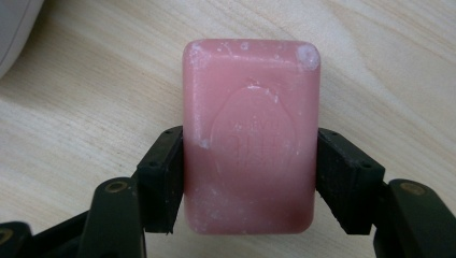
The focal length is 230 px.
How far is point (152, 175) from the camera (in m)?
0.067
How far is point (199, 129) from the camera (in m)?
0.077
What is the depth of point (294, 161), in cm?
7.9
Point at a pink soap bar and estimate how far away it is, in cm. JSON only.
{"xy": [252, 77], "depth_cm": 7.5}
